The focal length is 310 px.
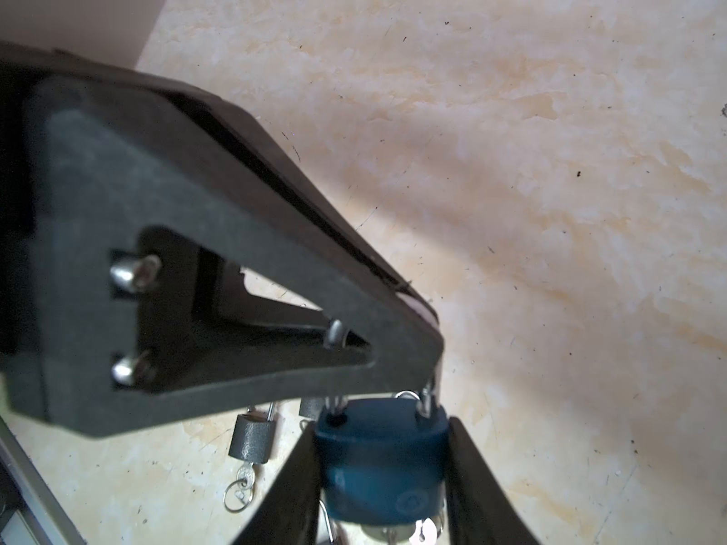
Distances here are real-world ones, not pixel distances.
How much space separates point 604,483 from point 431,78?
347mm

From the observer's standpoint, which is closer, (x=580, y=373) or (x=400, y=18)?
(x=580, y=373)

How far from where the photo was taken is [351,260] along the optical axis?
6.7 cm

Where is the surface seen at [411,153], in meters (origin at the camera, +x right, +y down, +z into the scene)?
(0.048, -0.108, 0.292)

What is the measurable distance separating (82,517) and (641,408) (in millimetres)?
442

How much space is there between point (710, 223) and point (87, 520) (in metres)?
0.542

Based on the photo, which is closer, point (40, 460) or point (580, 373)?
point (580, 373)

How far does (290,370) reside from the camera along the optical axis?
71 millimetres

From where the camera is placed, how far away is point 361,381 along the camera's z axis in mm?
73

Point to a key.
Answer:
(422, 528)

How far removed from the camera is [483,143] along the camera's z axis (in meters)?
0.277

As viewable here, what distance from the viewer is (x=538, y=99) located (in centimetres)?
27.5

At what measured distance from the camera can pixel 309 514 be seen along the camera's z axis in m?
0.077

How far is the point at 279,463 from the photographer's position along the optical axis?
245 mm

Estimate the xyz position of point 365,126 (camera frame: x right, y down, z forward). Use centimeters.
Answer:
(0.2, -14.3, 31.6)

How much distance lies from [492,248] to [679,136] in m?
0.174

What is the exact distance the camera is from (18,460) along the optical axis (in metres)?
0.303

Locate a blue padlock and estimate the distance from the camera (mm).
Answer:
(380, 472), 78 mm

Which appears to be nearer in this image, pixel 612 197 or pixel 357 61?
pixel 612 197
